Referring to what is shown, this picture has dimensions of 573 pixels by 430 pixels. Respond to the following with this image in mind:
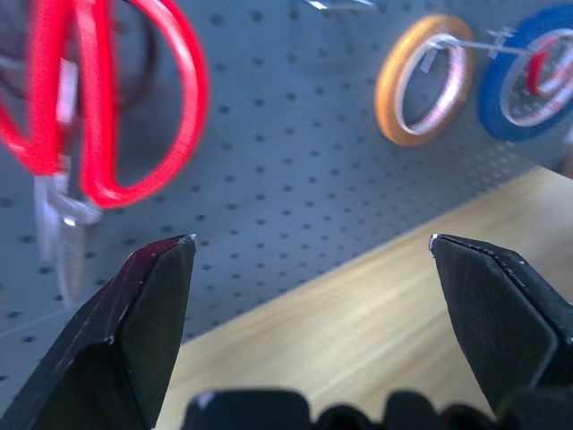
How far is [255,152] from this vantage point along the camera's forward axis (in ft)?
0.798

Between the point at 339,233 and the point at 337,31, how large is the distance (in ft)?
0.618

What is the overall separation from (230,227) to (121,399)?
205 mm

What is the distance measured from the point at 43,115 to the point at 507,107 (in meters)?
0.435

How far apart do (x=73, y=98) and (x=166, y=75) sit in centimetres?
6.0

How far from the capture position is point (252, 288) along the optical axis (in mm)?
323

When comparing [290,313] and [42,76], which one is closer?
[42,76]

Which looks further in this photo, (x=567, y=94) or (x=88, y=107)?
(x=567, y=94)

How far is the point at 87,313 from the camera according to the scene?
0.065m

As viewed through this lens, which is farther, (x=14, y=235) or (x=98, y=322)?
(x=14, y=235)

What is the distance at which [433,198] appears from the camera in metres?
0.425

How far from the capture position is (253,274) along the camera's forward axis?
12.39 inches

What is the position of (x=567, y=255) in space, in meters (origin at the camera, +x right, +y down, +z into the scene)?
(0.333, 0.046, 0.413)

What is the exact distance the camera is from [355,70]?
251mm

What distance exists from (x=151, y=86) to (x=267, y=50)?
0.070 m

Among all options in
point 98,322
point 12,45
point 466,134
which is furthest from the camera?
point 466,134

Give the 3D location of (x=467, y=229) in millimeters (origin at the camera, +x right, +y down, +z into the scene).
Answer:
(230, 16, 445)

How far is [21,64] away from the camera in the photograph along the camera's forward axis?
143mm

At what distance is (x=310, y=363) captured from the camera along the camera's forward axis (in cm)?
30.0

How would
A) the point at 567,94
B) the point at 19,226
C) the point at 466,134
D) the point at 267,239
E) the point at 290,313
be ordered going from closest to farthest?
the point at 19,226 → the point at 267,239 → the point at 290,313 → the point at 466,134 → the point at 567,94

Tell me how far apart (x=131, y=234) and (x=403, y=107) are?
0.772 ft

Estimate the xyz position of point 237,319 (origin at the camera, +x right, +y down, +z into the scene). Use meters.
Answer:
(-0.046, 0.097, 0.333)

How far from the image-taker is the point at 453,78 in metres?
0.305
